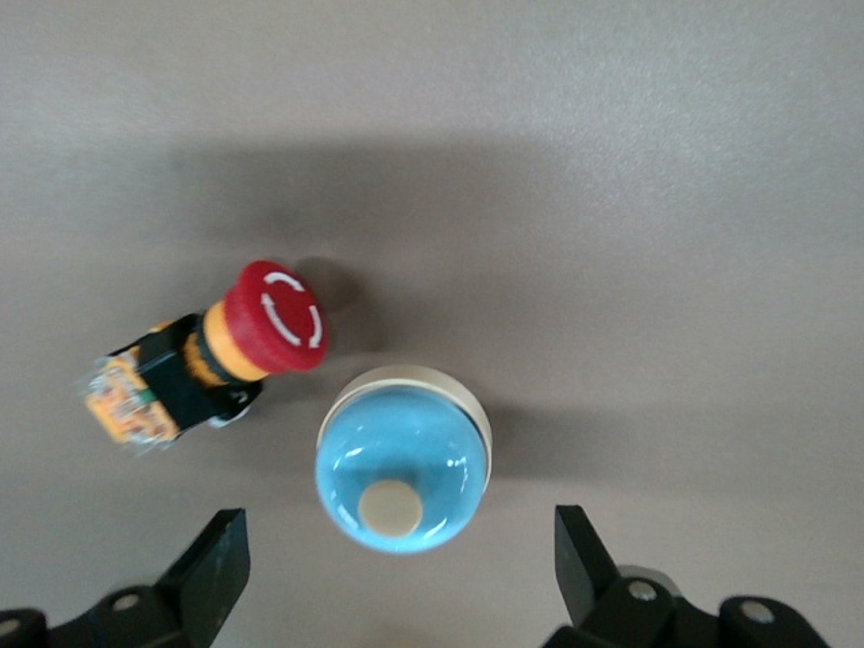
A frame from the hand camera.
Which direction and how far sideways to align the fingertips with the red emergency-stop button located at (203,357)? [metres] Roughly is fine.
left: 0.06 metres
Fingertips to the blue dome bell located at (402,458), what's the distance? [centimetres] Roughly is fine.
2 centimetres
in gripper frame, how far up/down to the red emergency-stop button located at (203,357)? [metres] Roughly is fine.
up: 0.05 metres
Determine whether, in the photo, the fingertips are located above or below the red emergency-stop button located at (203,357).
below
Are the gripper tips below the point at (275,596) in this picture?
no
